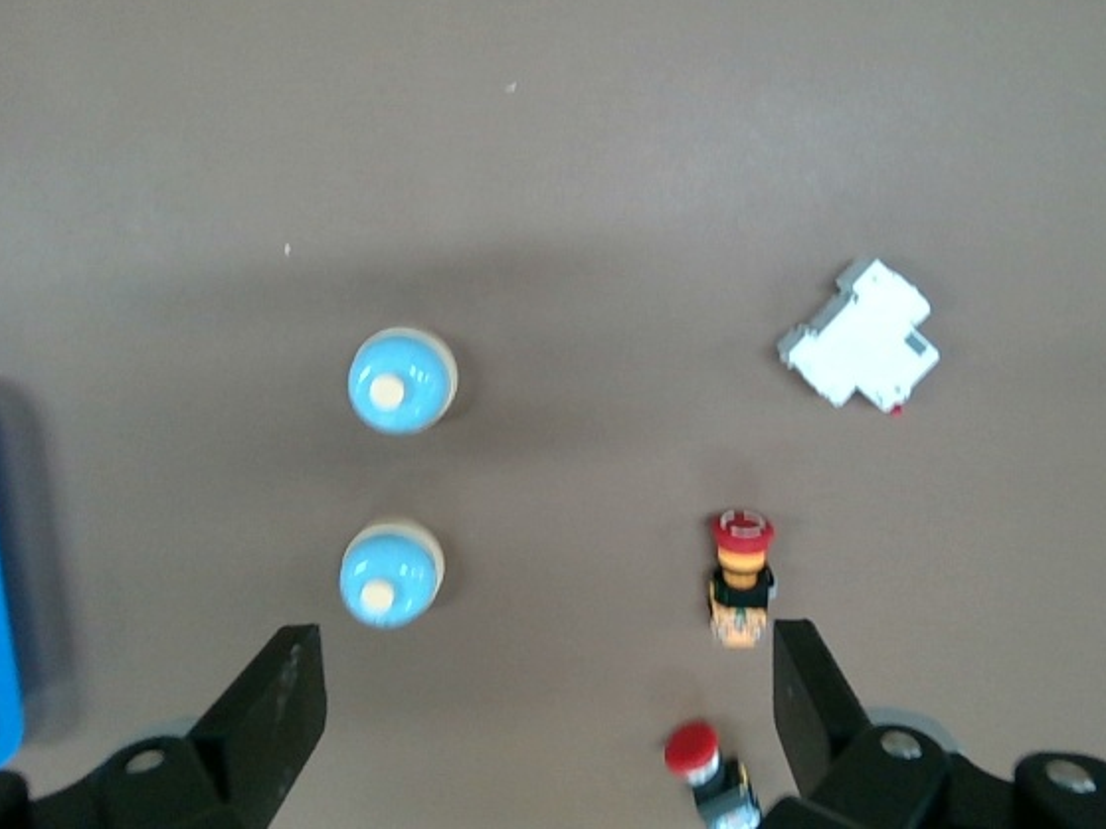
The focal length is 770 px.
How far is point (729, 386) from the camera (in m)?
0.473
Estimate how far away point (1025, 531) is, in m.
0.485
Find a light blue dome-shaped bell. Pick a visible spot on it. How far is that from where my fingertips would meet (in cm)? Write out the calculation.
Where the fingertips would meet: at (547, 636), depth ≈ 16.4 cm
Light blue dome-shaped bell: at (402, 378), depth ≈ 43.4 cm
Ahead = object depth - fingertip depth = 43.4 - 16.4 = 27.0 cm
Right of the fingertips ≈ -10.0 cm
Down from the fingertips ≈ -4.7 cm
Straight-line distance = sqrt(ahead^2 + right^2 + down^2) = sqrt(27.0^2 + (-10.0)^2 + (-4.7)^2) = 29.2 cm
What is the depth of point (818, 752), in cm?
11.8
